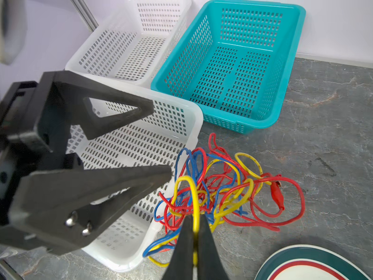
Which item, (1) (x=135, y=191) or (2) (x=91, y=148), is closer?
(1) (x=135, y=191)

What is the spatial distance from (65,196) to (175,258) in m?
0.063

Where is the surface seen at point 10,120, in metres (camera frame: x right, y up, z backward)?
(-0.110, 0.011, -0.104)

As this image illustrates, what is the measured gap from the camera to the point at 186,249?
67 millimetres

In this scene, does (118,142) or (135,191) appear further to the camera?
(118,142)

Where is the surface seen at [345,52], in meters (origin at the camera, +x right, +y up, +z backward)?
(0.442, 0.228, -0.407)

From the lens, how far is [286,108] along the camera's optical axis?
0.373 m

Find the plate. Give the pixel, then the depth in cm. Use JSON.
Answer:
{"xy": [307, 252], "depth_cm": 24.8}

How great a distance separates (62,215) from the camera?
8.4 centimetres

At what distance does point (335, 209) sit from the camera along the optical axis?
275 millimetres

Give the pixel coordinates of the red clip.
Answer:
(277, 191)

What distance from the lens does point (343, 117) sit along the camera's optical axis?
1.104ft

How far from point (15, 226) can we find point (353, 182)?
1.467 ft

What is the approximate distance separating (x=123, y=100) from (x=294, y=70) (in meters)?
0.466

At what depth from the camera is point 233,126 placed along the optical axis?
1.081ft

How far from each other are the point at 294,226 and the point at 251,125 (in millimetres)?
191

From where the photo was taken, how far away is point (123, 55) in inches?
22.07

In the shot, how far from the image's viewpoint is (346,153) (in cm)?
30.6

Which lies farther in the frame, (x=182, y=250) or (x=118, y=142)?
(x=118, y=142)

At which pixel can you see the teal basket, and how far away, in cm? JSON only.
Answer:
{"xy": [209, 108], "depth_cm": 28.9}
